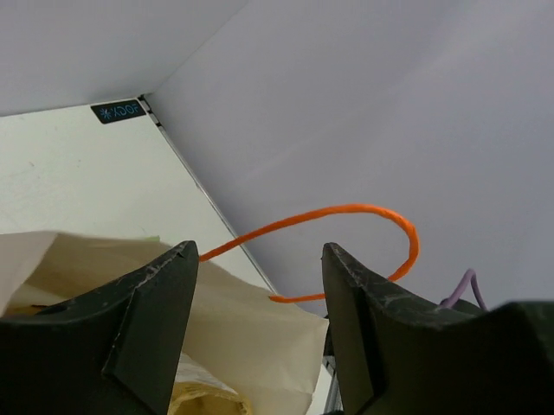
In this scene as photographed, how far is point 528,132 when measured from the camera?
48.7 cm

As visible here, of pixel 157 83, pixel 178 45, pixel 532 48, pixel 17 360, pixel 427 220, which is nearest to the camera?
pixel 17 360

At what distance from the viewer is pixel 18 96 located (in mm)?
417

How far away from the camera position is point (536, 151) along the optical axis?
49.3cm

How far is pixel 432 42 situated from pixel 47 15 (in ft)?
1.596

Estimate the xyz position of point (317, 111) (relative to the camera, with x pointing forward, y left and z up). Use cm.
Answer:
(58.9, -8.1, 17.3)

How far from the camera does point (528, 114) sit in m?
0.479

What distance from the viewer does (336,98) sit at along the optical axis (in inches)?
22.44

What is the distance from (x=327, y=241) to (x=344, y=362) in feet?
1.928

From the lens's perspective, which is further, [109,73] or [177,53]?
[177,53]

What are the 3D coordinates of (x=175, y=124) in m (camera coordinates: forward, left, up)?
(0.694, 0.195, 0.176)

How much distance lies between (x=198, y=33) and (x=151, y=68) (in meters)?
0.100

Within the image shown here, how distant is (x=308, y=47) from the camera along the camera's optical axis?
553 mm

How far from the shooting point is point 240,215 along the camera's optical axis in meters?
0.727

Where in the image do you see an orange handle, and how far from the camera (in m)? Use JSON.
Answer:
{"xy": [363, 207], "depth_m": 0.623}

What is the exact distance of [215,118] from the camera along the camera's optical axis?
659 millimetres

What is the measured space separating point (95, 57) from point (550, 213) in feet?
2.297

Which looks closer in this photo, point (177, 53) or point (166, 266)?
point (166, 266)
